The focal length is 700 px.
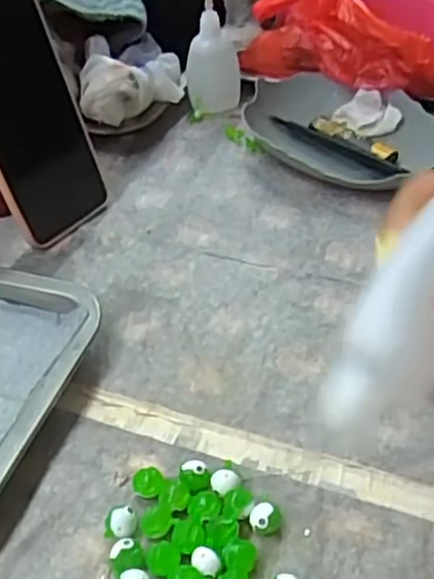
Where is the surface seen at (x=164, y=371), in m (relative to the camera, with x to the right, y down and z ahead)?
(-0.031, 0.050, 0.411)

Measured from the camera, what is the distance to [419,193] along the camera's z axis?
0.735 ft

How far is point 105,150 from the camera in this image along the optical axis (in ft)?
1.900

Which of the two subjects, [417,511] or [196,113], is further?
[196,113]

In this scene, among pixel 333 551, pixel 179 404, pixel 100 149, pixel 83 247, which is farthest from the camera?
pixel 100 149

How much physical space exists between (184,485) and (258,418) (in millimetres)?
61

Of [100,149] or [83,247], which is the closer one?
[83,247]

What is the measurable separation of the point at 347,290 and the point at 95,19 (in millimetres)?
309

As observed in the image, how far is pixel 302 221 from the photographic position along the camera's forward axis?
0.504 m

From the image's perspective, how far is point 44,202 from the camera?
642 mm

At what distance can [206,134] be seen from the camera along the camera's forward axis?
1.985ft

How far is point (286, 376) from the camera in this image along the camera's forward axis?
1.314 ft

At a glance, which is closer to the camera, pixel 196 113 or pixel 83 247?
pixel 83 247

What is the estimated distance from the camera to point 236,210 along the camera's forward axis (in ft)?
1.710

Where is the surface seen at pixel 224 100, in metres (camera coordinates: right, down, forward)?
(0.007, -0.163, 0.631)

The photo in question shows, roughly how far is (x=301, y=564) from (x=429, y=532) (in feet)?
0.210

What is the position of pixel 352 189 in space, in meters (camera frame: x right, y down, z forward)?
(0.101, -0.072, 0.523)

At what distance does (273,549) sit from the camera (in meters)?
0.323

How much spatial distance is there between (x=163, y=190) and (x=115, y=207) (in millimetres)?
41

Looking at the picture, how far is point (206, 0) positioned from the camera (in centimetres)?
58.3

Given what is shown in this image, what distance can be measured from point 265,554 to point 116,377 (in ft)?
0.466

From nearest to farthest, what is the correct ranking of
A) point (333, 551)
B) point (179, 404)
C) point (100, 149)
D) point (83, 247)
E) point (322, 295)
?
point (333, 551), point (179, 404), point (322, 295), point (83, 247), point (100, 149)

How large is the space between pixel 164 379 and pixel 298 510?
11.5 centimetres
